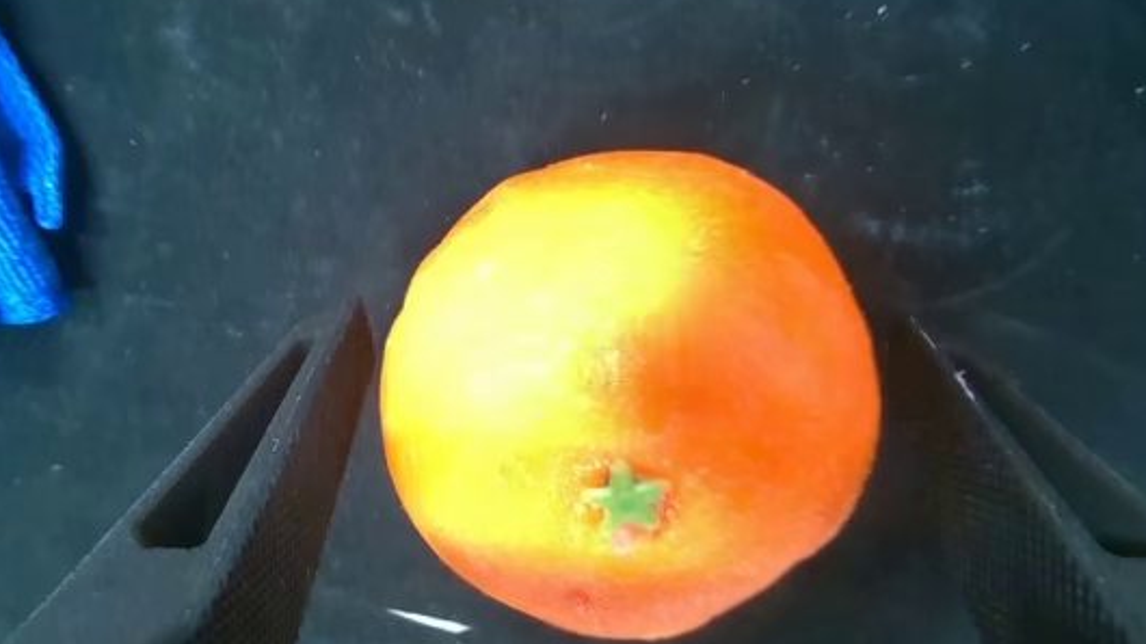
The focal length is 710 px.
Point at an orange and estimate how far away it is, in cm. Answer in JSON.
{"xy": [632, 387], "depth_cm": 8.0}
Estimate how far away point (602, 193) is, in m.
0.088
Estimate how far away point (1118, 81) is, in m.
0.111
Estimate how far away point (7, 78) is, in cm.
11.3
